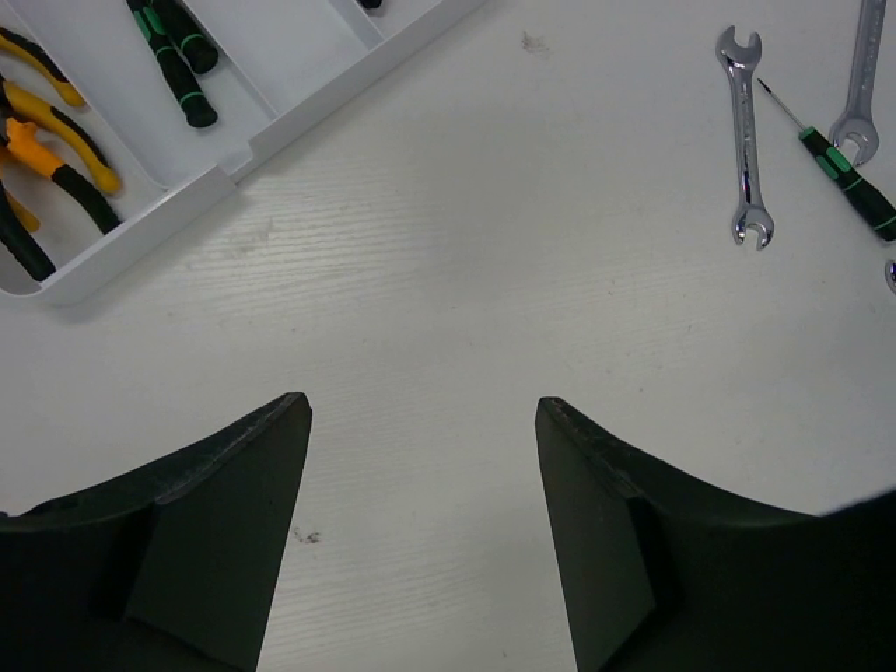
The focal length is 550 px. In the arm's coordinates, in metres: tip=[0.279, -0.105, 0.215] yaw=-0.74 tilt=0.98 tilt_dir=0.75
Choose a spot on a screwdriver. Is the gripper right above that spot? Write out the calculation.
Screwdriver: at (878, 213)
Going straight down, the gripper lands at: (396, 401)
Gap right in the picture ~ 0.327 m
Gap up in the picture ~ 0.129 m
Picture right, in the arm's axes = (cos(yaw), sin(yaw)) = (cos(-0.74), sin(-0.74)) = (0.738, -0.674)
Picture up, in the arm's axes = (-sin(yaw), cos(yaw)) = (0.674, 0.738)
Move = gap right * picture right + gap up * picture up = 0.327 * (0.738, -0.674) + 0.129 * (0.674, 0.738) = (0.328, -0.125) m
New position = tip + move = (0.279, -0.105) + (0.328, -0.125) = (0.607, -0.230) m
Length of the move = sqrt(0.328**2 + (-0.125)**2) = 0.351 m
Lined up (within 0.02 m)? 0.351 >= 0.02, so no
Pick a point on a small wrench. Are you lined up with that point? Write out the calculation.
Small wrench: at (738, 59)
Going straight down, the gripper lands at: (396, 401)
Gap right in the picture ~ 0.235 m
Gap up in the picture ~ 0.239 m
Picture right, in the arm's axes = (cos(yaw), sin(yaw)) = (cos(-0.74), sin(-0.74)) = (0.738, -0.674)
Picture up, in the arm's axes = (-sin(yaw), cos(yaw)) = (0.674, 0.738)
Move = gap right * picture right + gap up * picture up = 0.235 * (0.738, -0.674) + 0.239 * (0.674, 0.738) = (0.335, 0.018) m
New position = tip + move = (0.279, -0.105) + (0.335, 0.018) = (0.614, -0.087) m
Length of the move = sqrt(0.335**2 + 0.018**2) = 0.335 m
Lined up (within 0.02 m)? 0.335 >= 0.02, so no
